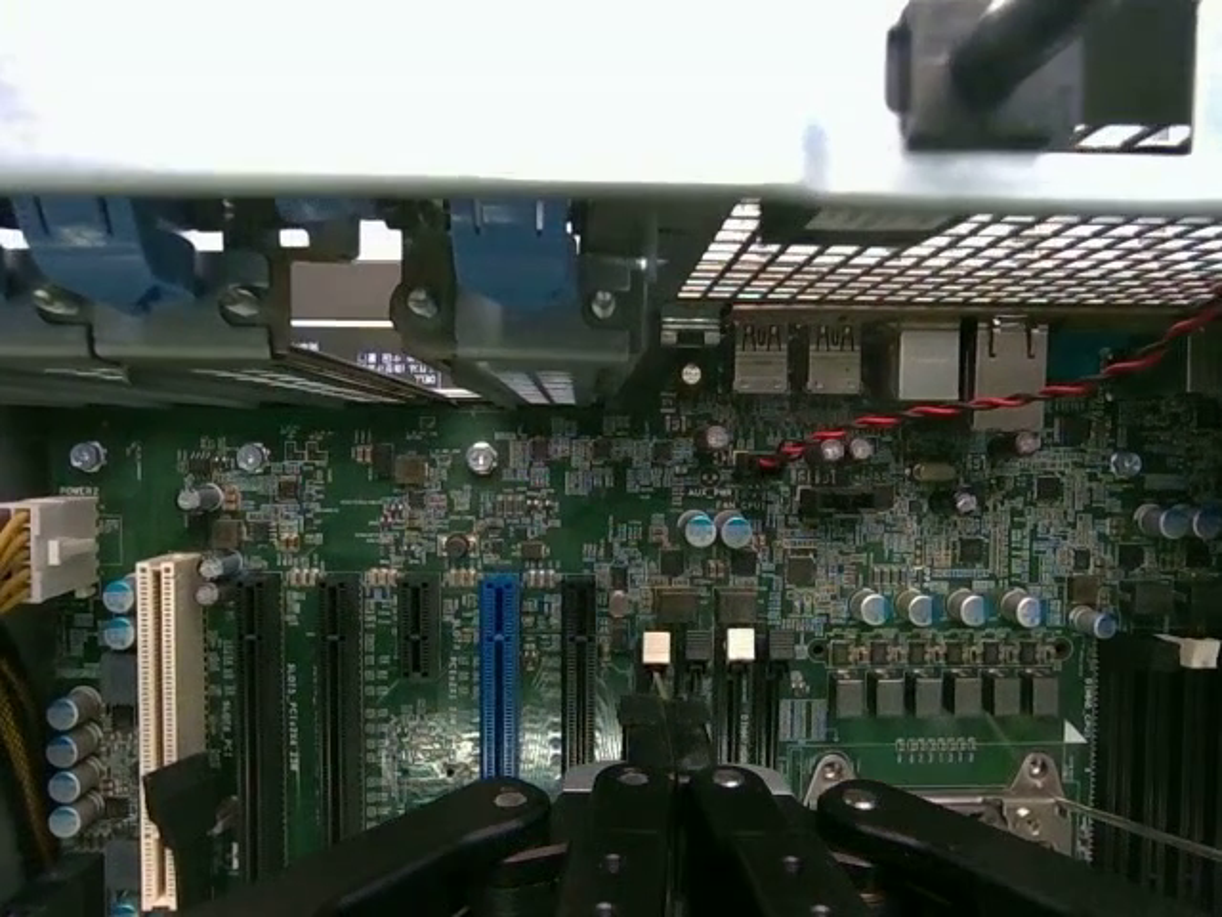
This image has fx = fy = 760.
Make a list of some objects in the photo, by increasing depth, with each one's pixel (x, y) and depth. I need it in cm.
blue plastic latch: [121, 253]; 7.1 cm
blue plastic latch: [516, 255]; 7.3 cm
white power connector: [62, 530]; 17.7 cm
white expansion slot: [170, 621]; 17.8 cm
silver cylindrical capacitor: [69, 749]; 18.5 cm
silver cylindrical capacitor: [207, 497]; 18.5 cm
silver cylindrical capacitor: [67, 786]; 18.6 cm
silver cylindrical capacitor: [69, 820]; 18.6 cm
blue expansion slot: [499, 595]; 18.7 cm
silver cylindrical capacitor: [83, 703]; 18.8 cm
silver cylindrical capacitor: [695, 528]; 18.8 cm
black expansion slot: [340, 686]; 18.9 cm
black memory slot: [579, 627]; 18.9 cm
black memory slot: [260, 725]; 18.9 cm
silver cylindrical capacitor: [867, 606]; 18.9 cm
silver cylindrical capacitor: [915, 606]; 19.1 cm
silver cylindrical capacitor: [967, 606]; 19.1 cm
silver cylindrical capacitor: [1018, 606]; 19.2 cm
silver cylindrical capacitor: [1156, 520]; 19.4 cm
silver cylindrical capacitor: [1087, 619]; 19.6 cm

